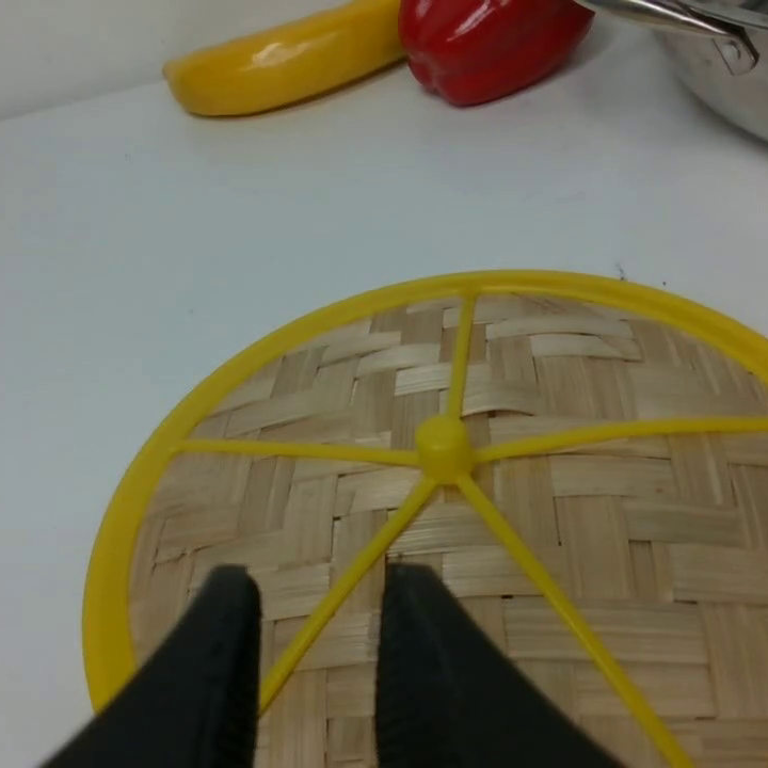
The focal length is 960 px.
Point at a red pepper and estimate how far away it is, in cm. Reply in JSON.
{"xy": [488, 46], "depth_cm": 41.9}
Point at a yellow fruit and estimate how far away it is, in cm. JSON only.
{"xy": [274, 67], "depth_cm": 47.0}
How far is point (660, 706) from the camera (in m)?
0.212
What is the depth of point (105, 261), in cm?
43.1
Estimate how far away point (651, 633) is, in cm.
22.2
